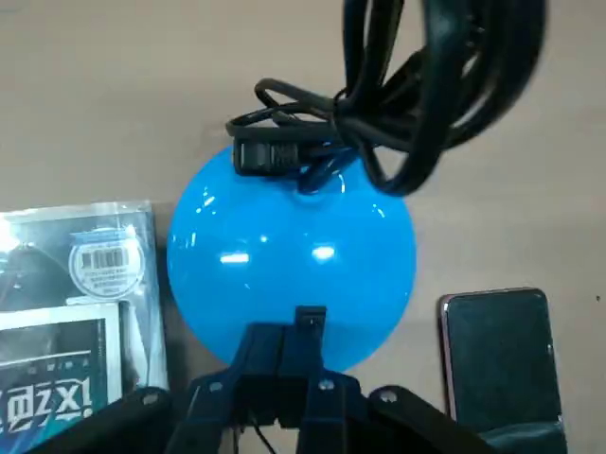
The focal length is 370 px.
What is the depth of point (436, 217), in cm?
23.0
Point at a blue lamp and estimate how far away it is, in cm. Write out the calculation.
Pixel: (285, 255)
Endpoints: (168, 248), (413, 273)
Size in the image = √((413 − 168)² + (273 − 248)²) = 246 px
True size ≈ 13.6 cm
Distance = focal length × true size / size in the image = 370 × 13.6 / 246 = 20.5 cm
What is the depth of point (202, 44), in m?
0.210
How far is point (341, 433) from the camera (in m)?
0.077
